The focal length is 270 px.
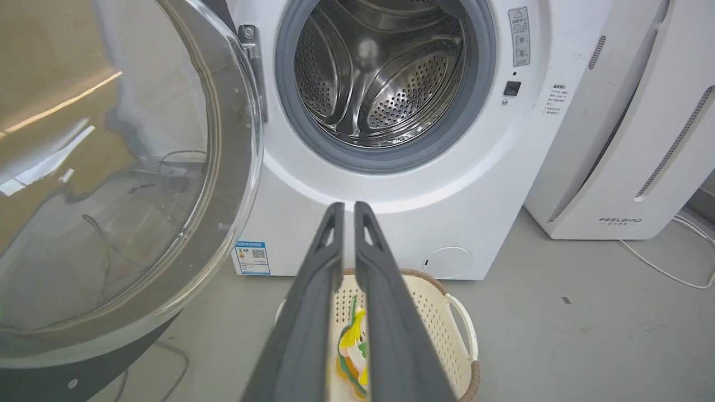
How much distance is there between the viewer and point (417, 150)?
1.648 feet

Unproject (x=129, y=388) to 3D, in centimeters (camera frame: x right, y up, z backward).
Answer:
(-40.8, -35.6, -47.0)

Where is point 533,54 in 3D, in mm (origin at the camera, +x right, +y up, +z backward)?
(277, 214, -403)

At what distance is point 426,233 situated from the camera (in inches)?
22.99

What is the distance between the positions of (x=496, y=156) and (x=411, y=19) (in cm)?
39.1

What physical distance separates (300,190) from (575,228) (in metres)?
0.849

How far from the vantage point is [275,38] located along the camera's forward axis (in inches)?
15.56

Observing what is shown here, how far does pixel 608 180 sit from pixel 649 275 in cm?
33.2

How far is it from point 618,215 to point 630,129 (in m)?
0.304

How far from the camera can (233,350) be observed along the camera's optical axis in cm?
53.7

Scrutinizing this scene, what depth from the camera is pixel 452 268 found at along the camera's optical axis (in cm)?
65.1

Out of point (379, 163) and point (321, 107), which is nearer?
point (379, 163)

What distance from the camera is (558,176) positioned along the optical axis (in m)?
0.811

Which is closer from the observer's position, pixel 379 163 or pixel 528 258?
pixel 379 163

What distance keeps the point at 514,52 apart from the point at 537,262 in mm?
632

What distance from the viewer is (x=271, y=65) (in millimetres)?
415

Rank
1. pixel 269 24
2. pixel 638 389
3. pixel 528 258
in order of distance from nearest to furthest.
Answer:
pixel 269 24 < pixel 638 389 < pixel 528 258

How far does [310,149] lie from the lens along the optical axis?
496 millimetres

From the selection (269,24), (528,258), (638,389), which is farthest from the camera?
(528,258)

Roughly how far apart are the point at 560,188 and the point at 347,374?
0.795 metres

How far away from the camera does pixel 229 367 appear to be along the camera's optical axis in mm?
511

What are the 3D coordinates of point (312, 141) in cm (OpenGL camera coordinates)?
(-7.4, 9.4, -48.7)

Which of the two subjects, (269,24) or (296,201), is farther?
(296,201)
